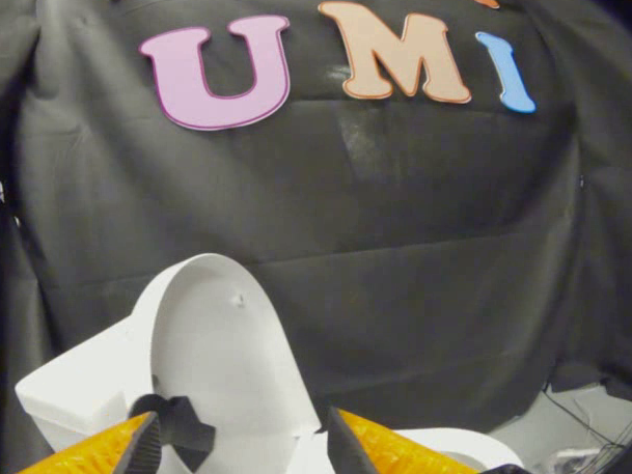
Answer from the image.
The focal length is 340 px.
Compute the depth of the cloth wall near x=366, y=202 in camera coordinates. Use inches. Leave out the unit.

27

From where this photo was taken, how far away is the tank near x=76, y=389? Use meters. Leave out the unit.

0.19

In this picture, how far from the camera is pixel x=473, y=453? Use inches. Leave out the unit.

16

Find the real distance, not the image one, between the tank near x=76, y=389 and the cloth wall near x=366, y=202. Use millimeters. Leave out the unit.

614

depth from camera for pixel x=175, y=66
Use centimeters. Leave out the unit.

57

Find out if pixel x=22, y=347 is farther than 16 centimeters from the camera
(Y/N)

Y

